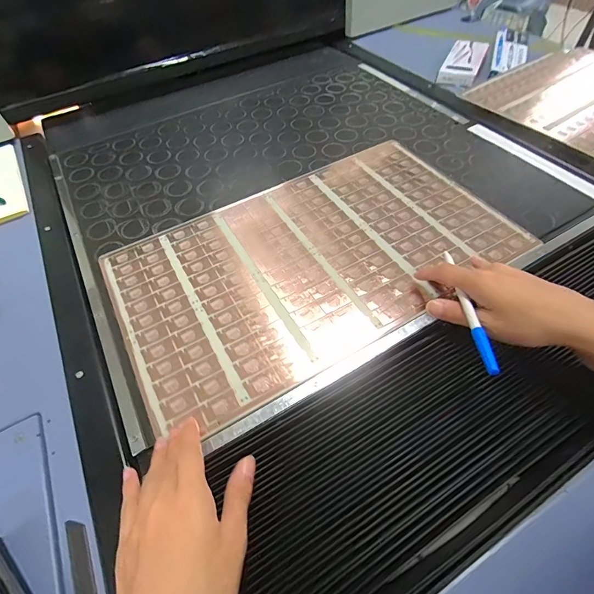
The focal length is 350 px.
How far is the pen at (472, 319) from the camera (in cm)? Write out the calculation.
Opposite edges: (443, 253), (497, 375)
Real size across the view ≈ 13.4 cm
Size in the image = √((497 - 443)² + (375 - 253)²) = 133 px
Depth = focal length · real size / size in the image = 350 · 13.4 / 133 = 35.3 cm
